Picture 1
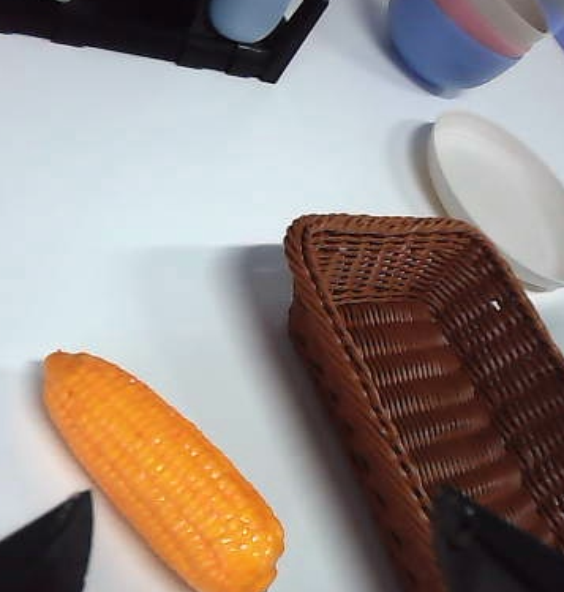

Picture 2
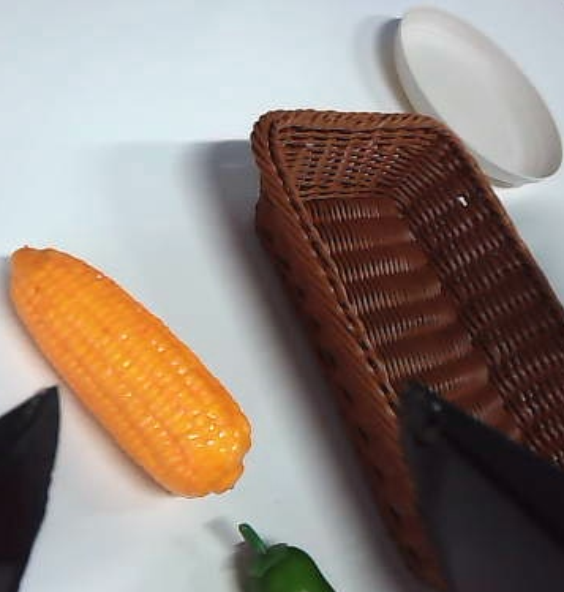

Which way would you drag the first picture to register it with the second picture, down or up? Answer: Up
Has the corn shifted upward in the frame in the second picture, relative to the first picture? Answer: Yes
